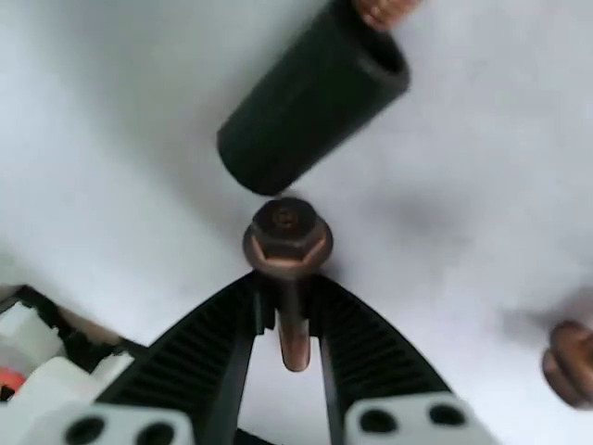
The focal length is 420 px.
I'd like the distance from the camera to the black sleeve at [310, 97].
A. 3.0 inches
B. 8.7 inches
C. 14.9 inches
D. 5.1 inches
A

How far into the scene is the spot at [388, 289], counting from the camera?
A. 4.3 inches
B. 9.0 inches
A

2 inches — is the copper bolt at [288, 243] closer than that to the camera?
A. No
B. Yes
A

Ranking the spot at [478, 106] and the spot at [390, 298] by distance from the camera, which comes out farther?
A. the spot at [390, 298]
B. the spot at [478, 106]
A

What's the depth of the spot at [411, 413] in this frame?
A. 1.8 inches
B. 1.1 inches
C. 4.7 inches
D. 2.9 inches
D

